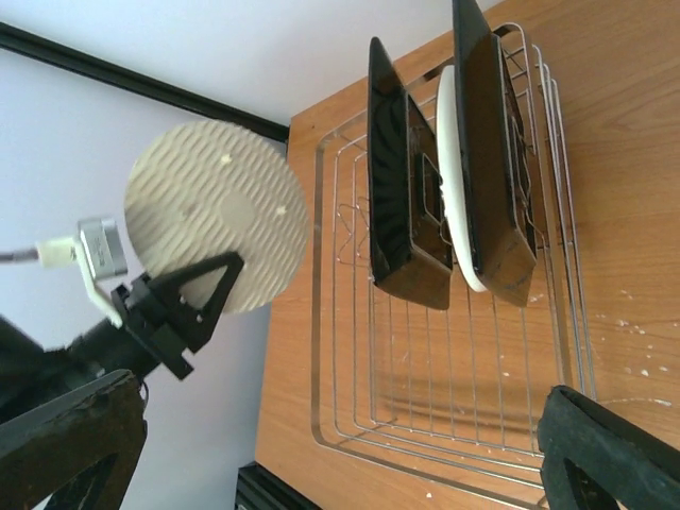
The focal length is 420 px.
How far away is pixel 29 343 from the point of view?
0.928 feet

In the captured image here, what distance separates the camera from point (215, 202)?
1.196ft

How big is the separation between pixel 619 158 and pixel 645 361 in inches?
7.19

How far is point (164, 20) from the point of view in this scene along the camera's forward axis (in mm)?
602

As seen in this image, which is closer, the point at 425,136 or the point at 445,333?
the point at 425,136

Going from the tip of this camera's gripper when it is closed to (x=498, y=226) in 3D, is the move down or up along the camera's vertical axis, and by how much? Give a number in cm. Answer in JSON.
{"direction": "up", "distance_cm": 4.8}

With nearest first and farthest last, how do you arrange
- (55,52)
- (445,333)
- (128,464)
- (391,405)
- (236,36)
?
(128,464)
(445,333)
(391,405)
(236,36)
(55,52)

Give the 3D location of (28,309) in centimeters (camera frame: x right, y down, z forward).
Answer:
(-50.1, 9.1, 66.0)

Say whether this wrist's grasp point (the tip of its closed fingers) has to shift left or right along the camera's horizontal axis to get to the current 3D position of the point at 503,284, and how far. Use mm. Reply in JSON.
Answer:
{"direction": "right", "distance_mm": 108}

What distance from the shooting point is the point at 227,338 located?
0.861m

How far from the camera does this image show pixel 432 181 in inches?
15.51

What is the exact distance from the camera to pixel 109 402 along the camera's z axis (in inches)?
3.25

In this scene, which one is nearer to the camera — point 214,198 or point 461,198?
point 461,198

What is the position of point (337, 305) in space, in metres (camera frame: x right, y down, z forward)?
(-0.004, 0.085, 0.677)

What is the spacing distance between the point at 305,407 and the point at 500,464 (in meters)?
0.356

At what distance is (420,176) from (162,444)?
0.716 m

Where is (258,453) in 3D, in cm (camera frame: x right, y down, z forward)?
(-15.7, 38.8, 80.0)

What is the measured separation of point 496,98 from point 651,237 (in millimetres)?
206

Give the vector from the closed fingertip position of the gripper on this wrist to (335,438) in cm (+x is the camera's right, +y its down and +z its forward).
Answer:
(-0.8, 25.2, 54.1)

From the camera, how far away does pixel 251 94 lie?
2.640 feet

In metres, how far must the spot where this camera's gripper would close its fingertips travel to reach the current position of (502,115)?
0.235

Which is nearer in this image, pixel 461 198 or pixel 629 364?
pixel 461 198

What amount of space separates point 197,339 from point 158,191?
12.6 centimetres

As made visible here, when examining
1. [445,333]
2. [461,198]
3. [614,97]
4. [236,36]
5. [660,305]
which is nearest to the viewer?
[461,198]

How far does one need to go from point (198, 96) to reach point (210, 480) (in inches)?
30.25

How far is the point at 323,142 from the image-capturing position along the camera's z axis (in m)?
0.580

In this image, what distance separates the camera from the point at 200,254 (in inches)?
14.08
